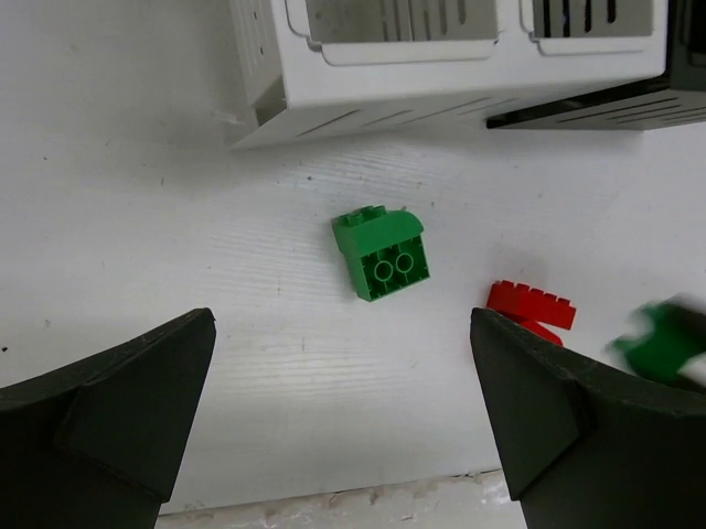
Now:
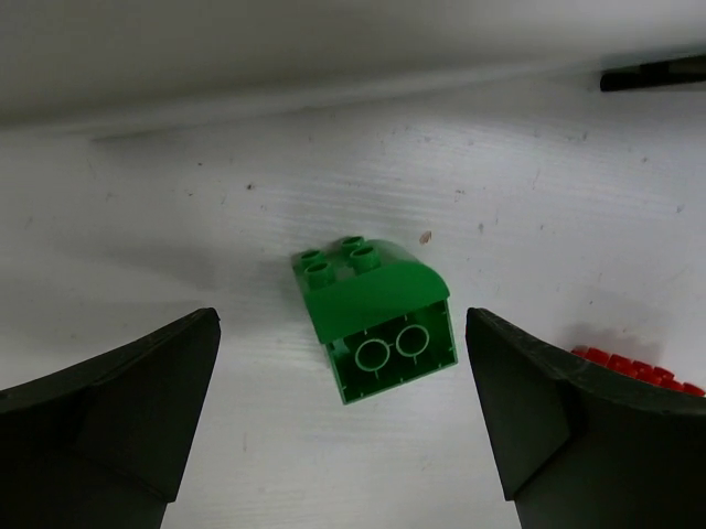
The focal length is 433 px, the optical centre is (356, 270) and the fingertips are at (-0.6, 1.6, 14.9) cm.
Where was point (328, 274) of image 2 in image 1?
[360, 218]
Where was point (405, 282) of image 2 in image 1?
[400, 222]
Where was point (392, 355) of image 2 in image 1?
[394, 271]
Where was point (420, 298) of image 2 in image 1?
[407, 233]
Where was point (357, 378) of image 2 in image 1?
[375, 286]
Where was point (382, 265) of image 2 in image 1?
[387, 213]
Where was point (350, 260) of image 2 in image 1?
[369, 212]
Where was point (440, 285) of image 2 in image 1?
[418, 225]
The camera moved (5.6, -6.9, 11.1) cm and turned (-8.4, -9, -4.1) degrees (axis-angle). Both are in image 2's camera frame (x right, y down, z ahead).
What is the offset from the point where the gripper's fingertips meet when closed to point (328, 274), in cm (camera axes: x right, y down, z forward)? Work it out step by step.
In image 1: (360, 218)
Lens distortion: small
Corrected for the turn = (360, 218) rotated by (8.4, 9, 4.1) degrees = (436, 154)
Shift in y = 154 - 274 = -120 px
Pixels from centre = 154 - 270 = -116 px
Depth = (focal length × move down - pixels from centre × move ahead) / shift = (433 × (-6.9) - (-116) × 11.1) / (-120) = (-2987.7 - (-1287.6)) / (-120) = -1700.1 / (-120) = 14.2 cm
Right of the camera = (x - centre x) × depth / focal length = (328 - 356) × 14.2 / 433 = -0.9 cm
Down from the camera = (y - centre y) × depth / focal length = (274 - 270) × 14.2 / 433 = 0.1 cm
From the fingertips = (right, down, depth) - fingertips = (-0.9, 0.1, 14.2) - (-0.6, 1.6, 14.9) = (-0.3, -1.5, -0.7) cm
Is that point where the fingertips would close? maybe
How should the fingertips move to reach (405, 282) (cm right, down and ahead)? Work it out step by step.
In image 1: (400, 222)
Lens distortion: small
Corrected for the turn = (400, 222) rotated by (8.4, 9, 4.1) degrees = (479, 160)
Shift in y = 160 - 282 = -122 px
Pixels from centre = 160 - 270 = -110 px
Depth = (focal length × move down - pixels from centre × move ahead) / shift = (433 × (-6.9) - (-110) × 11.1) / (-122) = (-2987.7 - (-1221)) / (-122) = -1766.7 / (-122) = 14.5 cm
Right of the camera = (x - centre x) × depth / focal length = (405 - 356) × 14.5 / 433 = 1.6 cm
Down from the camera = (y - centre y) × depth / focal length = (282 - 270) × 14.5 / 433 = 0.4 cm
From the fingertips = (right, down, depth) - fingertips = (1.6, 0.4, 14.5) - (-0.6, 1.6, 14.9) = (2.2, -1.2, -0.4) cm
Is that point where the fingertips would close? maybe
